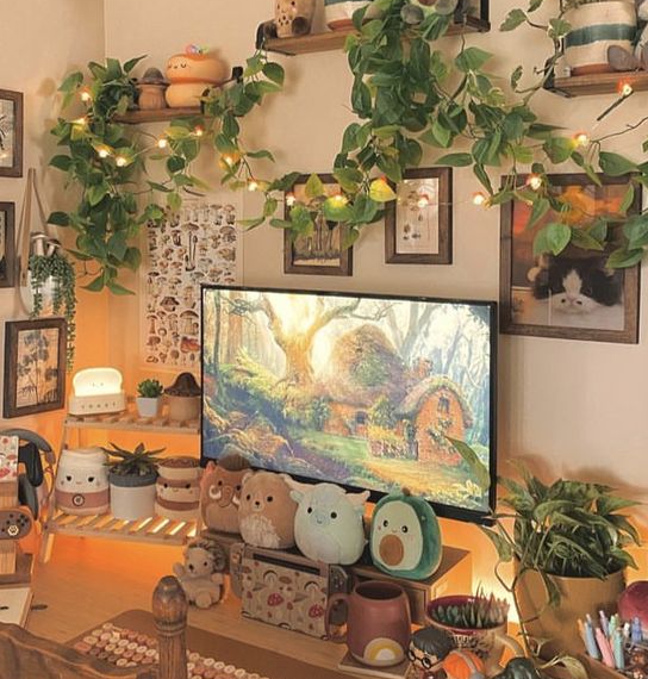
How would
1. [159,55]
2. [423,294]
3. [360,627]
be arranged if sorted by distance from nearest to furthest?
[360,627] → [423,294] → [159,55]

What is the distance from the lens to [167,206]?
254 centimetres

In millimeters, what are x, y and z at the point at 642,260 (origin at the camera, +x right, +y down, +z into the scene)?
(635, -158, 1900)

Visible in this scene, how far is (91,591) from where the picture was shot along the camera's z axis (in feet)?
7.26

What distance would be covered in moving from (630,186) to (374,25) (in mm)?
604

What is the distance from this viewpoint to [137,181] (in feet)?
8.70

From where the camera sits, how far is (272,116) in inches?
92.9

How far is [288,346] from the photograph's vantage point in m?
2.23

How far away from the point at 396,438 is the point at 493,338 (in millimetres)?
325

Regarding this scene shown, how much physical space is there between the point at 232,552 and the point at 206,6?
4.65 ft

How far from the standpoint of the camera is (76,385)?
2481 millimetres

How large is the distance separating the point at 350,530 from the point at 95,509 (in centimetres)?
78

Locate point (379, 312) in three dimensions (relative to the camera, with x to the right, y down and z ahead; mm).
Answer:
(123, -60, 2092)

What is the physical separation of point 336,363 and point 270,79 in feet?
2.29

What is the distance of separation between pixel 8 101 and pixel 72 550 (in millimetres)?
1204

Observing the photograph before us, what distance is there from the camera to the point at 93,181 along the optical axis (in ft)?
8.03

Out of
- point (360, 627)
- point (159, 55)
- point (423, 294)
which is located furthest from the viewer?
point (159, 55)

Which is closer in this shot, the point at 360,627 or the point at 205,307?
the point at 360,627

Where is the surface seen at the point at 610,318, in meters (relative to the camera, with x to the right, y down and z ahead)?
(0.59, -0.04, 1.95)

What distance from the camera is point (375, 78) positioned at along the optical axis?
6.30 ft

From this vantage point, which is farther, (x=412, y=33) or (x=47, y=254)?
(x=47, y=254)

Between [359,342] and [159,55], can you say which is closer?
[359,342]

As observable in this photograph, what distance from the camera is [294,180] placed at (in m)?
2.27
